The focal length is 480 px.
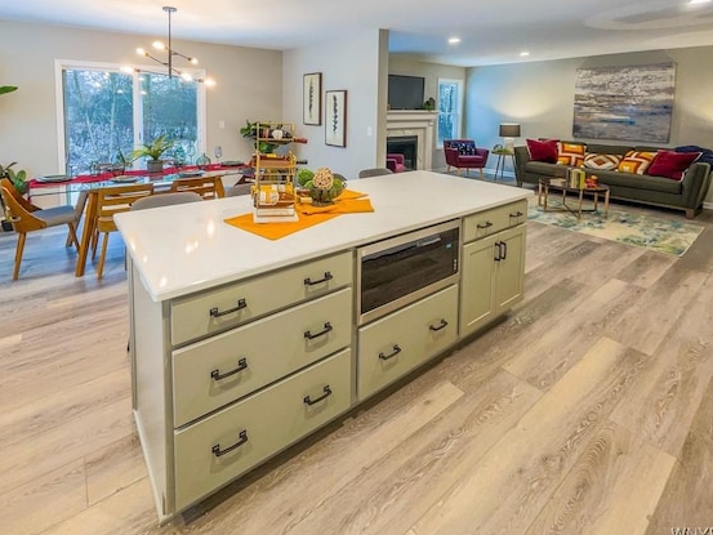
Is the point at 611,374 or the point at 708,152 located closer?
the point at 611,374

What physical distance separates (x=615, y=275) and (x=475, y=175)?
6260 millimetres

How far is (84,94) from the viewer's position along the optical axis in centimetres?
604

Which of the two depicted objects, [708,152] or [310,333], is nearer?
[310,333]

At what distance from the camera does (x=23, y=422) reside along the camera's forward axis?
6.85ft

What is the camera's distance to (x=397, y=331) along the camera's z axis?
2.25m

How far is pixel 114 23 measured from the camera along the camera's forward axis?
5.56 metres

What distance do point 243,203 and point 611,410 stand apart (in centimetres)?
212

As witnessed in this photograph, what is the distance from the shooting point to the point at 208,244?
5.88 feet

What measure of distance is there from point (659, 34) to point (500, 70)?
163 inches

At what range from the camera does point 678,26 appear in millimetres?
5814

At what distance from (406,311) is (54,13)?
5.30 meters

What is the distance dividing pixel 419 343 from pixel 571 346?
1.18 metres

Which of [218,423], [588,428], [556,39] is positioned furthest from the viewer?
[556,39]

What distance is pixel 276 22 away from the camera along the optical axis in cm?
547

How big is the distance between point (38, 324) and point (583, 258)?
4.68 metres

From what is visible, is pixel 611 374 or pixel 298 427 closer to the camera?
pixel 298 427

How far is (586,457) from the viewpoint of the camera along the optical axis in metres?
2.03

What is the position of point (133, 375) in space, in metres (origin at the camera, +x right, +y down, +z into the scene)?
(-0.97, 0.47, 2.04)

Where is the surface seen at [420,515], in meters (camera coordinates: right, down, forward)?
(0.23, 0.88, 1.71)

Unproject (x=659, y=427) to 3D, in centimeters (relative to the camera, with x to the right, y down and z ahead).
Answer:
(139, 73, 225)

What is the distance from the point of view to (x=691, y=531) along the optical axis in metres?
1.69

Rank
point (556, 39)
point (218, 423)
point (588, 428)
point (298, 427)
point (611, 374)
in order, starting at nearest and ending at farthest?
1. point (218, 423)
2. point (298, 427)
3. point (588, 428)
4. point (611, 374)
5. point (556, 39)
